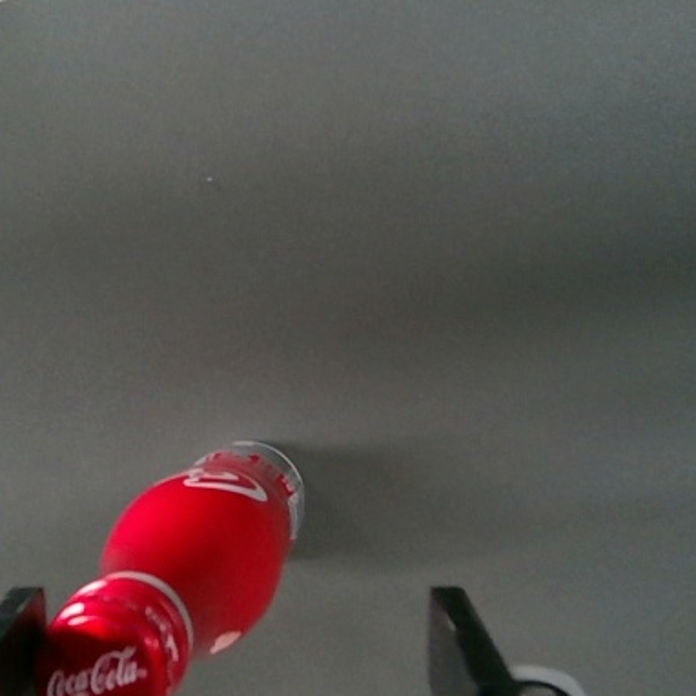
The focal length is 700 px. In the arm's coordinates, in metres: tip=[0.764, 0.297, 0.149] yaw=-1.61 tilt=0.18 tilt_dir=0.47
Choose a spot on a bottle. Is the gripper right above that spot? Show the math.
Bottle: pixel (175, 596)
Where the gripper would land: (241, 582)
Error right in the image ≈ -0.010 m
Error up in the image ≈ 0.004 m
Image right, in the arm's axes = (cos(yaw), sin(yaw)) = (cos(-1.61), sin(-1.61)) = (-0.039, -0.999)
Image up, in the arm's axes = (-sin(yaw), cos(yaw)) = (0.999, -0.039)
Move = error right × image right + error up × image up = -0.010 × (-0.039, -0.999) + 0.004 × (0.999, -0.039) = (0.004, 0.010) m
Target = tip + move = (0.764, 0.297) + (0.004, 0.010) = (0.768, 0.307) m
Distance to move = √(0.004² + 0.010²) = 0.011 m
Lined up (within 0.02 m)? 0.011 < 0.02, so yes
